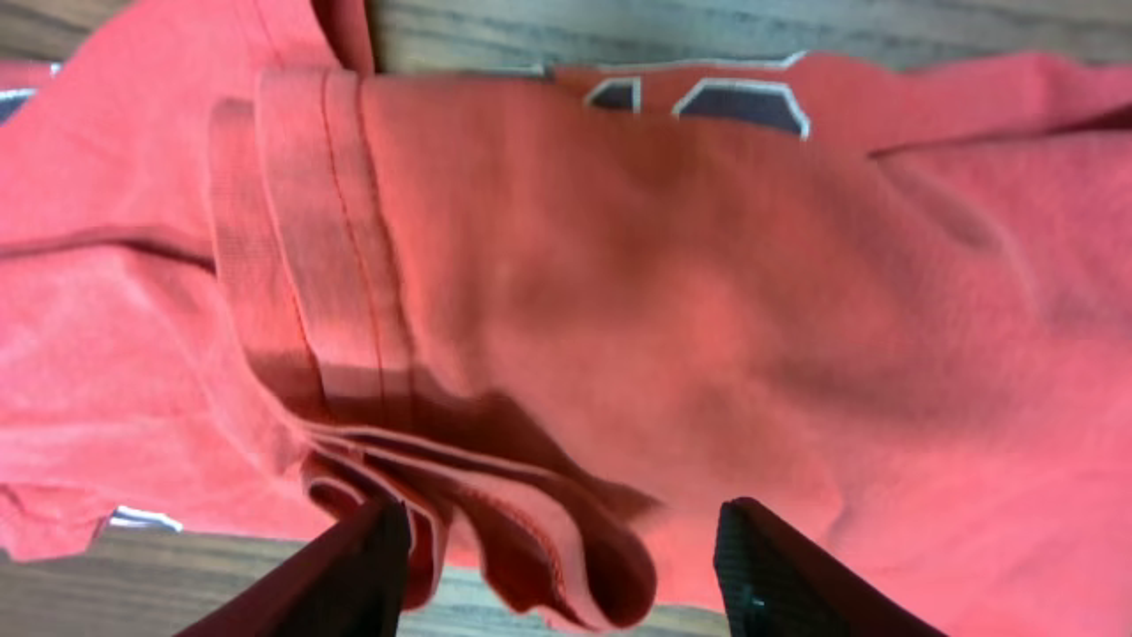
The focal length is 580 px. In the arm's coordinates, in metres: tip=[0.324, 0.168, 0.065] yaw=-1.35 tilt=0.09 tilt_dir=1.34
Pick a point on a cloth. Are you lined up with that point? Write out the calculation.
Cloth: pixel (549, 312)
Where the gripper would land: (577, 394)
Gap right in the picture ≈ -0.007 m
Gap up in the picture ≈ 0.020 m
Picture right, in the arm's axes = (cos(yaw), sin(yaw)) = (cos(-1.35), sin(-1.35)) = (0.219, -0.976)
Picture up, in the arm's axes = (-sin(yaw), cos(yaw)) = (0.976, 0.219)
Move = gap right * picture right + gap up * picture up = -0.007 * (0.219, -0.976) + 0.020 * (0.976, 0.219) = (0.018, 0.011) m
New position = tip + move = (0.324, 0.168) + (0.018, 0.011) = (0.342, 0.179) m
Distance to move = sqrt(0.018^2 + 0.011^2) = 0.021 m
Lined up (within 0.02 m)? 0.021 >= 0.02, so no
